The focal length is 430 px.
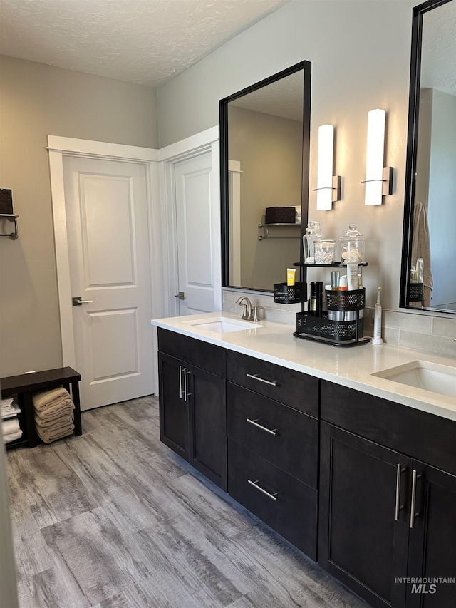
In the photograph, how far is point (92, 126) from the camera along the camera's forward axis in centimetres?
336

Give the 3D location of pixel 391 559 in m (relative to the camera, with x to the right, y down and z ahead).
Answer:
(0.54, 0.84, 1.43)

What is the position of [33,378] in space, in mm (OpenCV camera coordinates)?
(-1376, 528, 3043)

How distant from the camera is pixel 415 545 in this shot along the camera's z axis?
135cm

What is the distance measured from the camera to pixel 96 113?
11.0 feet

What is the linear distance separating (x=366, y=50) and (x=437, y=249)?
3.29 feet

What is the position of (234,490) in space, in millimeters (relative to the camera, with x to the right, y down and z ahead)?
(34, 940, 2170)

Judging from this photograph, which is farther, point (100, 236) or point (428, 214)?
point (100, 236)

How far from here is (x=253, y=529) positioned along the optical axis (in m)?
2.07

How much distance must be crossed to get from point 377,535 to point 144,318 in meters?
2.73

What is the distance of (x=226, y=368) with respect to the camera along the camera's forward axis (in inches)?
84.4

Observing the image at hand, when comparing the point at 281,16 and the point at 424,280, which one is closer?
the point at 424,280

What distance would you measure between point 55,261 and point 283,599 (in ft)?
8.75

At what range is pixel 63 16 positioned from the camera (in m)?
2.46

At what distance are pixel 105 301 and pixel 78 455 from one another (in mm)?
1261

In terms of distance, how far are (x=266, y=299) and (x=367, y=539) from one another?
1.52 meters

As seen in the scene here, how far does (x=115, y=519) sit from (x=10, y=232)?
2089mm

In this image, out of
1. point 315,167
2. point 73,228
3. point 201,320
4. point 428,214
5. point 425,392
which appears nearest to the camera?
point 425,392

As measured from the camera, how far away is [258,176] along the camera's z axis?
2.72m

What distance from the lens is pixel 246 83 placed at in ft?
8.91

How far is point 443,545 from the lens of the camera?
4.20ft

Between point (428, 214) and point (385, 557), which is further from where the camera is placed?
point (428, 214)

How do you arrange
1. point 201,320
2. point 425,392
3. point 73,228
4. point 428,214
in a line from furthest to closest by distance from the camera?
point 73,228 > point 201,320 > point 428,214 > point 425,392
